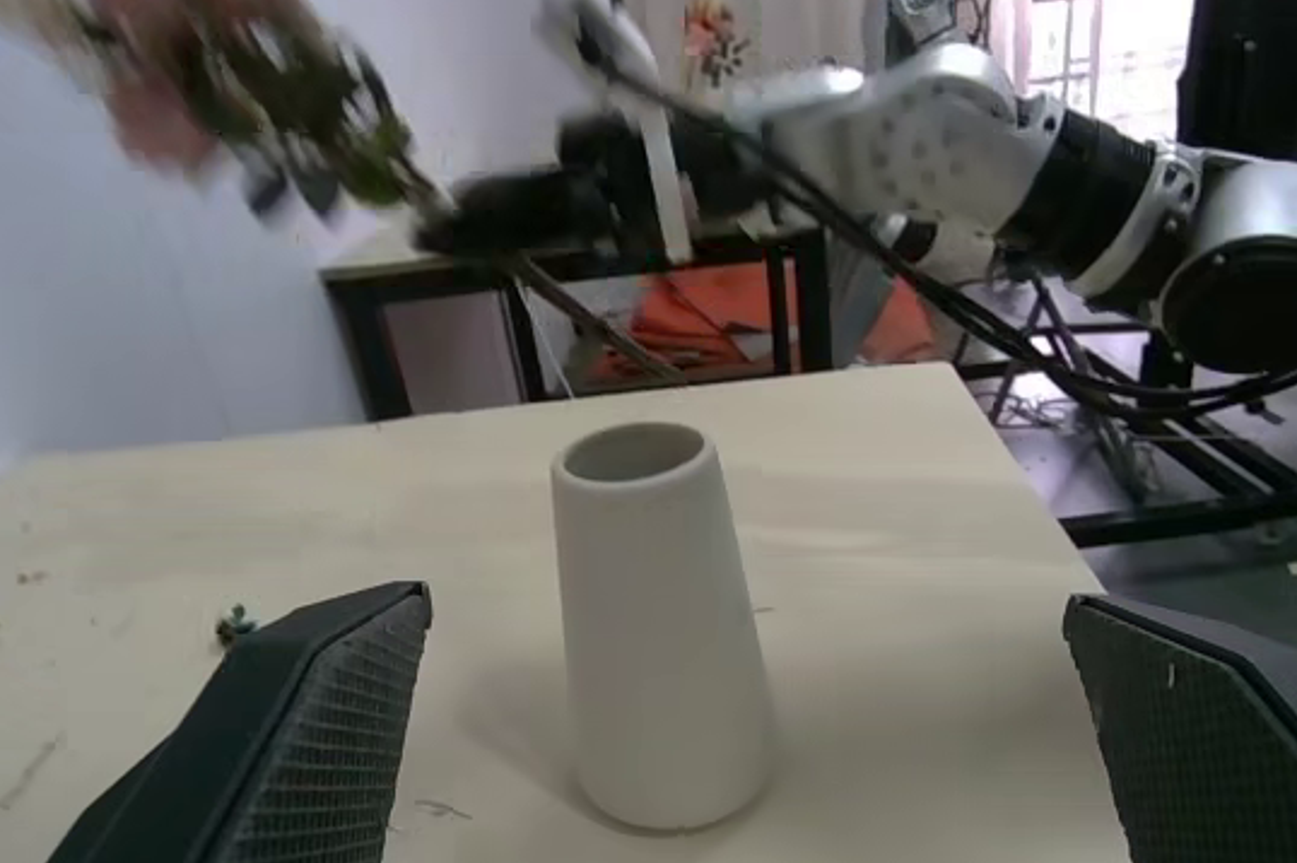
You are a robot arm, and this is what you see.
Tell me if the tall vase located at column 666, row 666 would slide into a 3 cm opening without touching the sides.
no
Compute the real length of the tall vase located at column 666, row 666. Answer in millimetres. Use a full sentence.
The estimate for the length of the tall vase located at column 666, row 666 is 150 mm.
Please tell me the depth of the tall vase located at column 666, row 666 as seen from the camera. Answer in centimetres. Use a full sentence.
The tall vase located at column 666, row 666 is at a depth of 33.5 cm.
